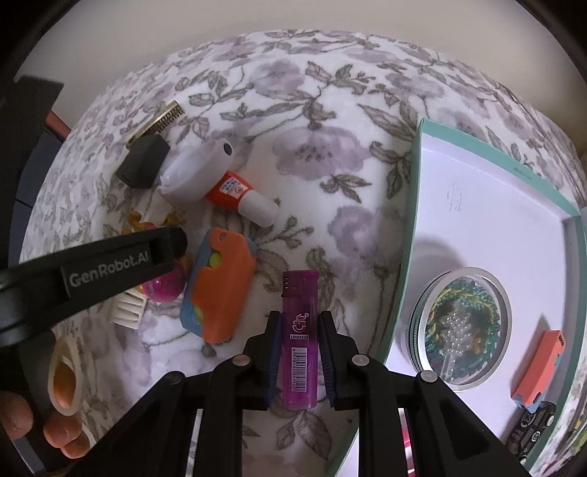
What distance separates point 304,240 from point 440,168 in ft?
0.411

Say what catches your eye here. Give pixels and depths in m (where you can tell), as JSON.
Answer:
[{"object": "floral blanket", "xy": [312, 154], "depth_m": 0.165}, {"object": "teal box", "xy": [495, 219]}, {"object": "translucent purple plastic lighter", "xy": [299, 341], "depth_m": 0.109}]

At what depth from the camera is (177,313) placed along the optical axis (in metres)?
0.151

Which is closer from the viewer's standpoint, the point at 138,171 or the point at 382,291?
the point at 382,291

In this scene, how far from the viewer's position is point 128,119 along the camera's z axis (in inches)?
9.31

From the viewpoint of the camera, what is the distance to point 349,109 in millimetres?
171

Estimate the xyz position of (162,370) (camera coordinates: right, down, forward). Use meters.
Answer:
(-0.109, 0.090, 0.142)

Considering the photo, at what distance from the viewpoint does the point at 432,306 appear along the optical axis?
100 millimetres

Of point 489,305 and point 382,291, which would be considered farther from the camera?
point 382,291

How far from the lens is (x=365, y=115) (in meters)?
0.168

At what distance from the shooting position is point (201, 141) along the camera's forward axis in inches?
7.36

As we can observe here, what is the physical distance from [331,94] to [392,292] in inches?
7.51

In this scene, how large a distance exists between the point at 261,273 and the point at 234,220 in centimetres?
4.6

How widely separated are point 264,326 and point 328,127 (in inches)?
6.52

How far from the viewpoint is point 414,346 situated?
98 millimetres

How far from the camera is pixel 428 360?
9.4 cm

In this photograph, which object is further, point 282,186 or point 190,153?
point 282,186

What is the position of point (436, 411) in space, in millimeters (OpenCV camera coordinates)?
(40, 44, 45)
